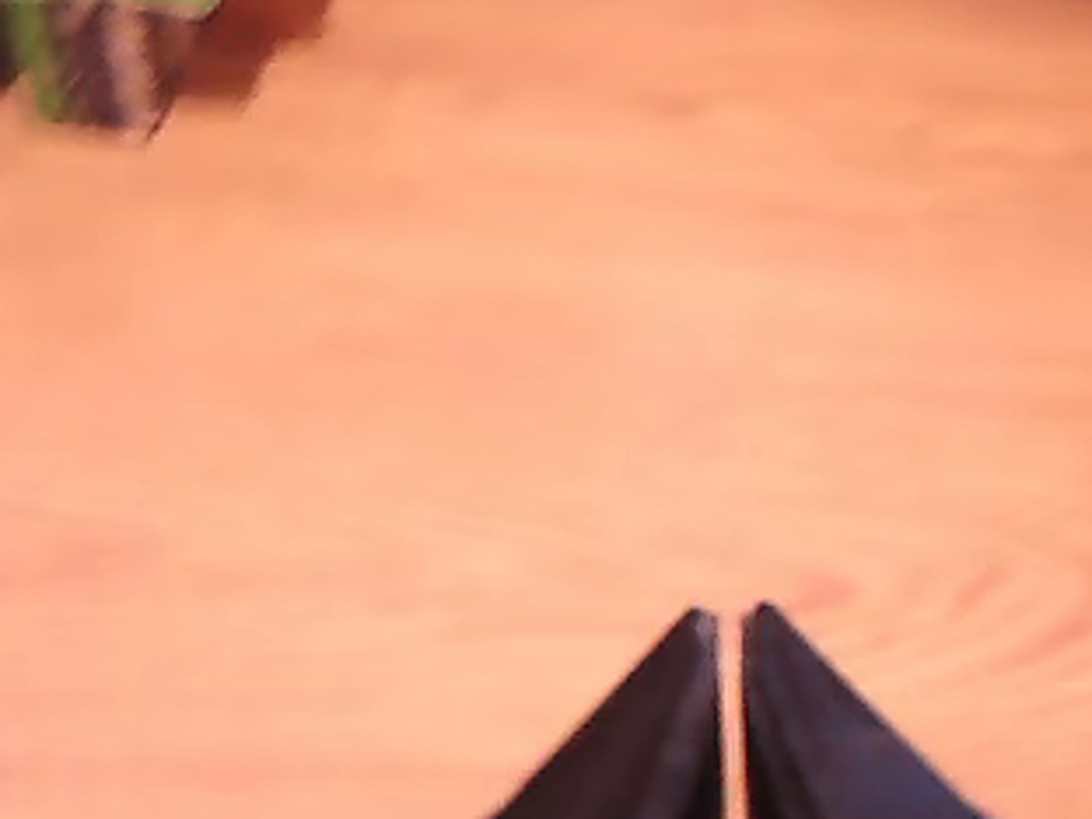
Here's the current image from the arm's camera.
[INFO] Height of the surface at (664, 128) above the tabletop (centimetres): 0.0
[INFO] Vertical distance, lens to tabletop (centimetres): 28.3
